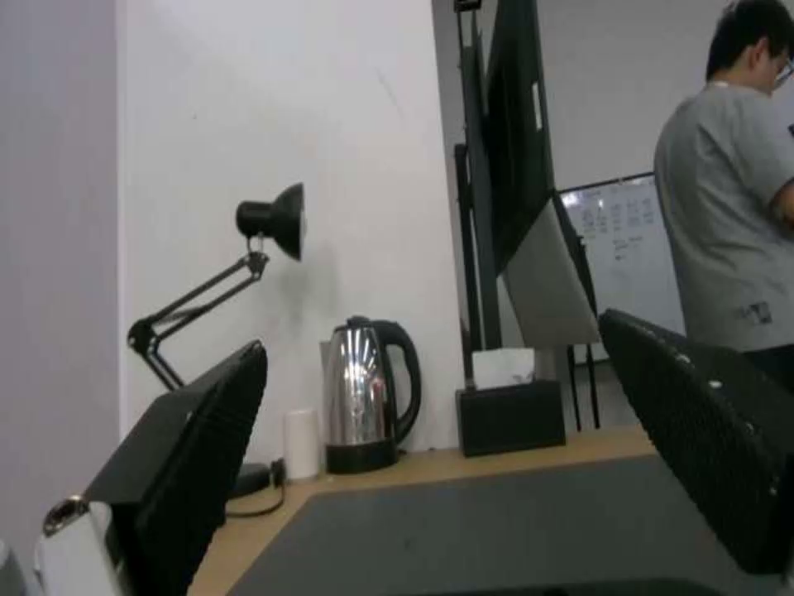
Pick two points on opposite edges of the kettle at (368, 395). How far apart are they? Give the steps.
Physical size ≈ 20.2 cm
Edge pixels: (323, 395), (420, 395)
Size in the image = 420 - 323 = 97 px
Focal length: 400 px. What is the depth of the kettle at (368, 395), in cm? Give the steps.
Distance = focal length * physical size / size in the image = 400 * 20.2 / 97 = 83.3 cm
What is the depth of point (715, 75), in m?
1.311
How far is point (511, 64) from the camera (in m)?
1.004
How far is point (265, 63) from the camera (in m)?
1.011
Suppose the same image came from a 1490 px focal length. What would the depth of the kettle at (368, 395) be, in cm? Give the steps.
Distance = focal length * physical size / size in the image = 1490 * 20.2 / 97 = 310.3 cm
